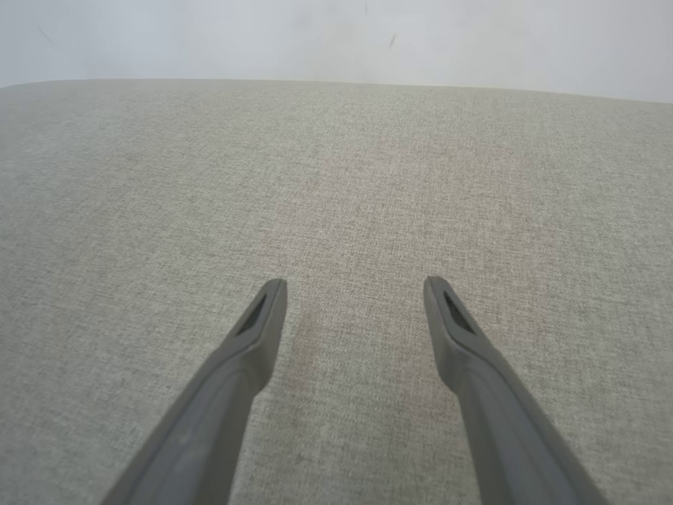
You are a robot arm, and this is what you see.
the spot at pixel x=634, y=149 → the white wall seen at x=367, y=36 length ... 37cm
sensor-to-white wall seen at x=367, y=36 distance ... 47cm
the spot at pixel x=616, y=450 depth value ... 9cm
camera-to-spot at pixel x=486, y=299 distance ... 13cm
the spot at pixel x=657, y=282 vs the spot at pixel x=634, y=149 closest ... the spot at pixel x=657, y=282
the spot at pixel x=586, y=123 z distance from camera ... 23cm
